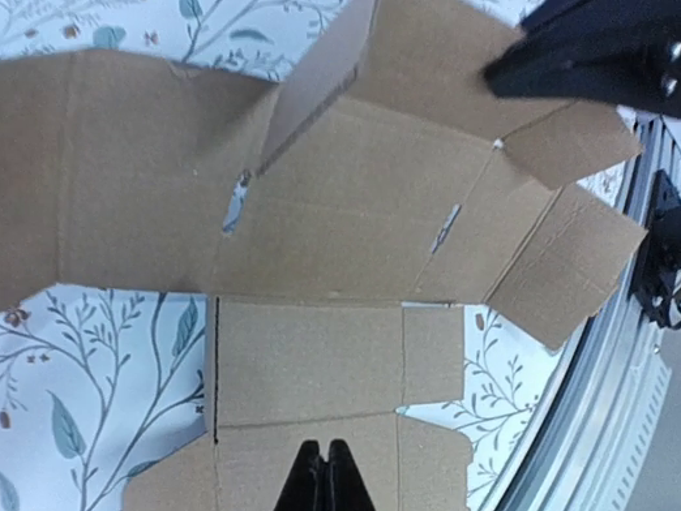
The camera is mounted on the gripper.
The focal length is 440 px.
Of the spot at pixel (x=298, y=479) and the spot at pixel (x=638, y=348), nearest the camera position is the spot at pixel (x=298, y=479).
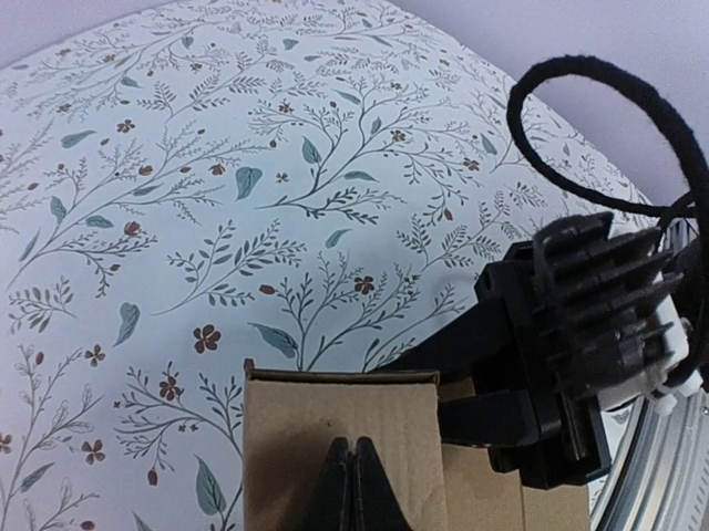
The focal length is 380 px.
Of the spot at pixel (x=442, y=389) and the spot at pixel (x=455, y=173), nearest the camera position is the spot at pixel (x=442, y=389).
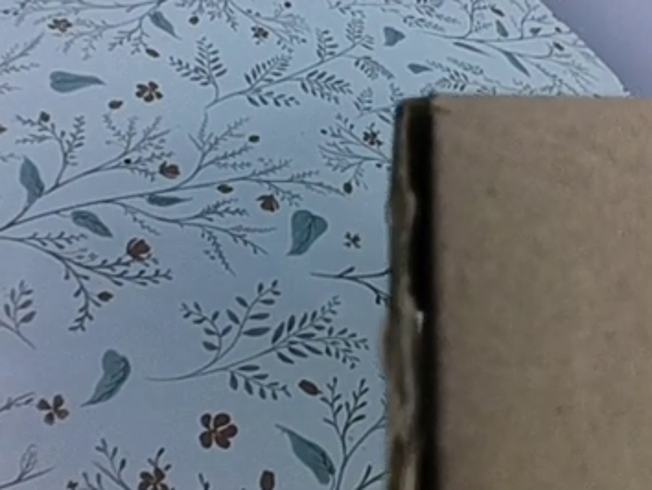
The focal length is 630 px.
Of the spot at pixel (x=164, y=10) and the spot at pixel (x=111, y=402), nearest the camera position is the spot at pixel (x=111, y=402).
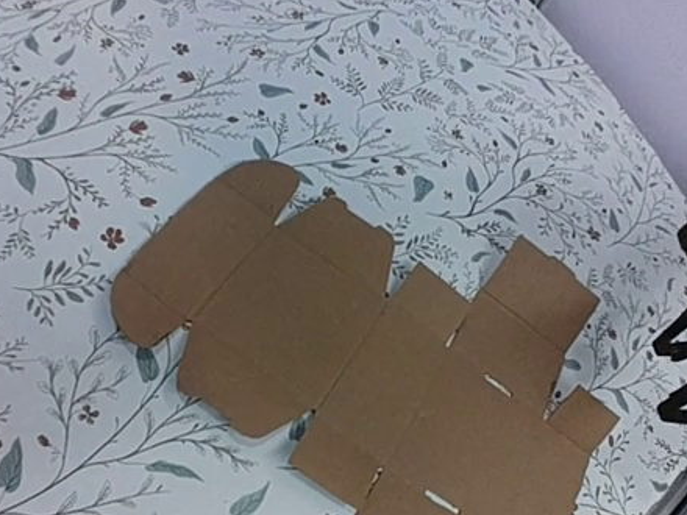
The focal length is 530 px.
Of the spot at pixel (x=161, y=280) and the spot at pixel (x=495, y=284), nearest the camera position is the spot at pixel (x=161, y=280).
